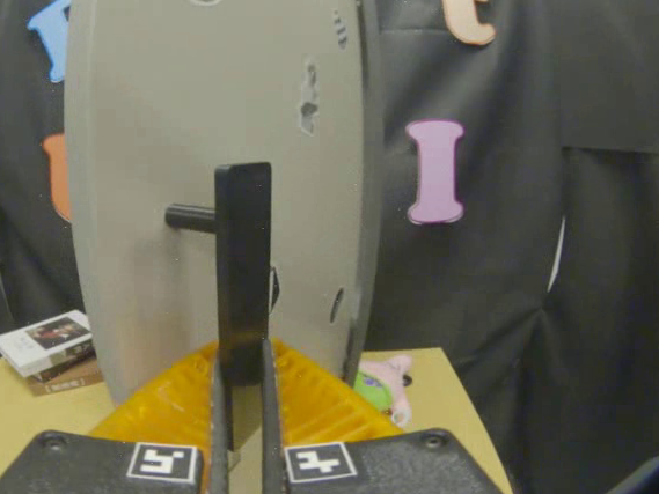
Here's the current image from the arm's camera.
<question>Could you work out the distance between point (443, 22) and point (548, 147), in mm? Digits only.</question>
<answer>528</answer>
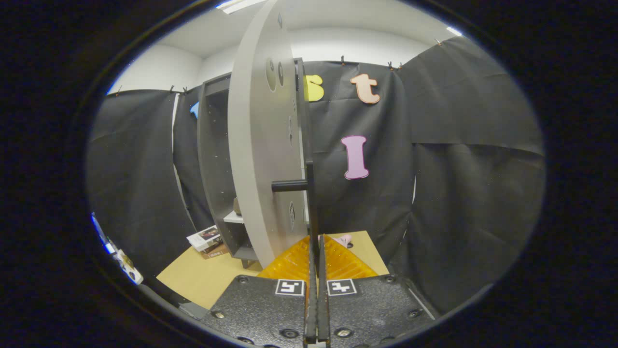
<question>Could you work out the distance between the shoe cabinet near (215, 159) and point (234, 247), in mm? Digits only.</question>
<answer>471</answer>
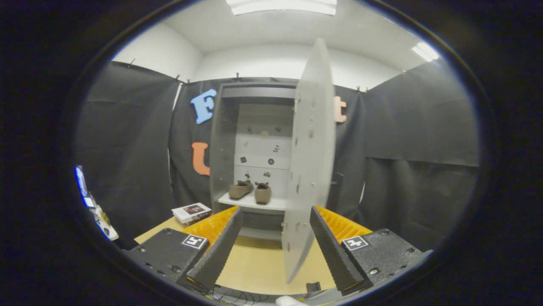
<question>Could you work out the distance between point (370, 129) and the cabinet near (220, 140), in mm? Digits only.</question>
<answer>1211</answer>
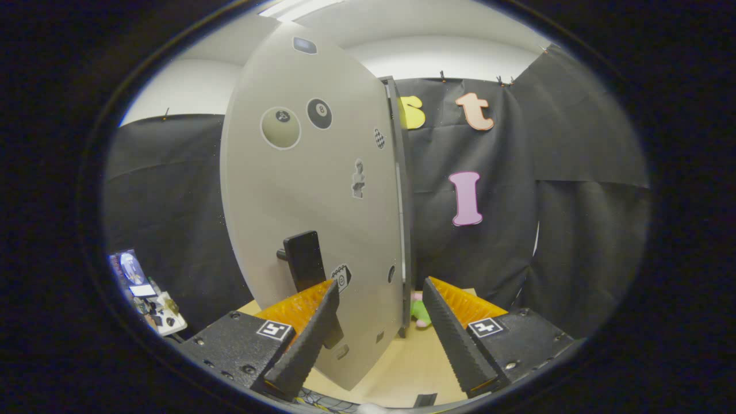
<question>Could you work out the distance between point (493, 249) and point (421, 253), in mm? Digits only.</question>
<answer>430</answer>
